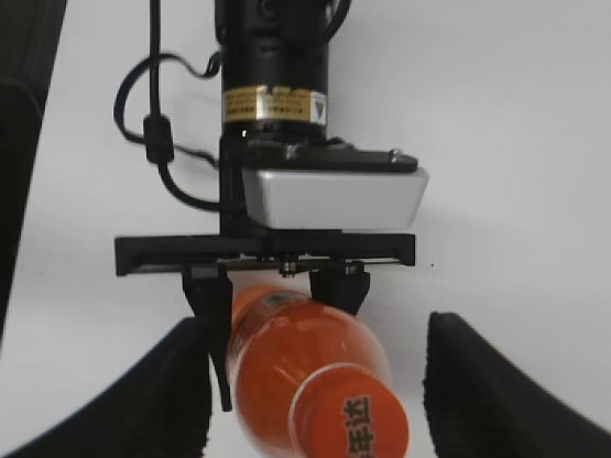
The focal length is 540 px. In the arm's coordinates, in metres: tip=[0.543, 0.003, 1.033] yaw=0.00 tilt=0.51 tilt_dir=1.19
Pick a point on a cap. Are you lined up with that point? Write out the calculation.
Cap: pixel (352, 427)
Going straight down, the gripper lands at: (273, 320)
Gap right in the image ≈ 0.013 m
Gap up in the image ≈ -0.023 m
Image right, in the arm's axes = (cos(yaw), sin(yaw)) = (cos(0.00), sin(0.00)) = (1.000, 0.000)
Image up, in the arm's axes = (-sin(yaw), cos(yaw)) = (0.000, 1.000)
Move = gap right × image right + gap up × image up = 0.013 × (1.000, 0.000) + (-0.023) × (0.000, 1.000) = (0.013, -0.023) m
Target = tip + move = (0.543, 0.003) + (0.013, -0.023) = (0.556, -0.020) m
Length of the move = √(0.013² + (-0.023)²) = 0.026 m
Lined up (within 0.02 m)? 0.026 ≥ 0.02, so no
